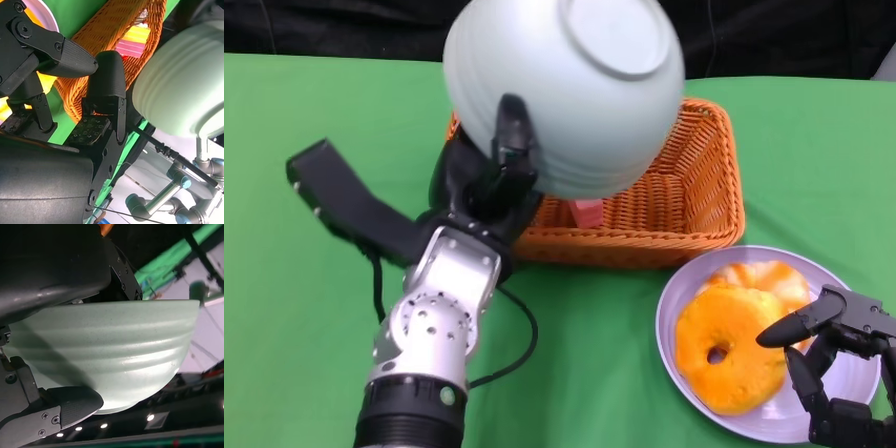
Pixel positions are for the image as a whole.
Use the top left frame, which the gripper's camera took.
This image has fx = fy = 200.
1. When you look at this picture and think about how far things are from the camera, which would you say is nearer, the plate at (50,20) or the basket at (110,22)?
The plate, I think.
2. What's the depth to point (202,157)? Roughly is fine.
Point (202,157) sits about 1.7 m away.
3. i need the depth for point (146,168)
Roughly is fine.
Roughly 1.8 m.
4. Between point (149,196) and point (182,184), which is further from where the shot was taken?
Probably point (149,196).
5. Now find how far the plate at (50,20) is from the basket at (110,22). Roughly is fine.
~0.1 m
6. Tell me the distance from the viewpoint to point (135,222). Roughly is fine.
I'd say 1.8 m.
